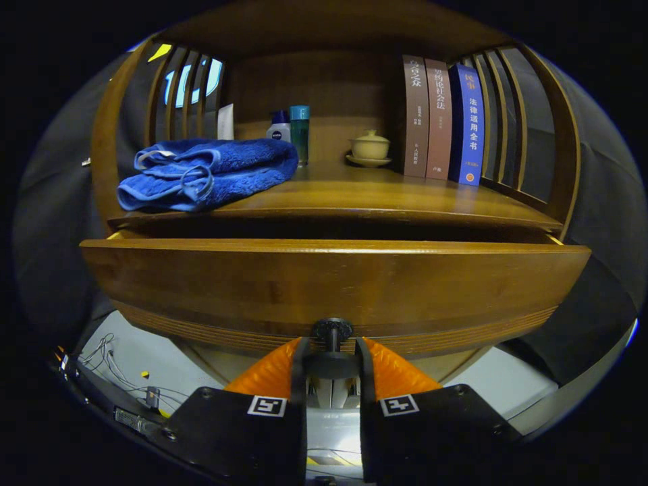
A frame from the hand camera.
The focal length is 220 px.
Query: Let me know the depth of the saucer at (369, 163).
[a] 36.8 cm
[b] 19.8 cm
[c] 68.3 cm
Result: a
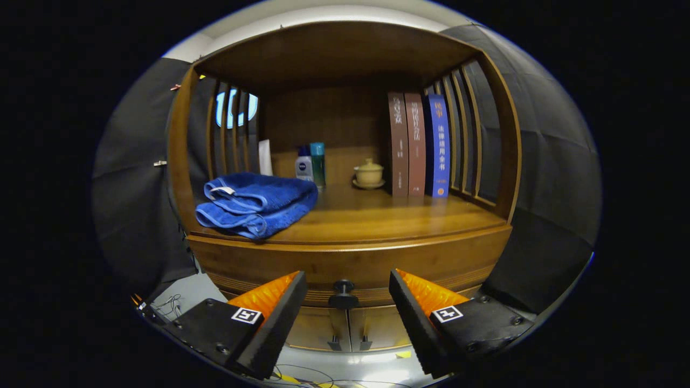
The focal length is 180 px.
Query: Let me know the depth of the blue towel at (256, 204).
[a] 41.2 cm
[b] 22.9 cm
Result: b
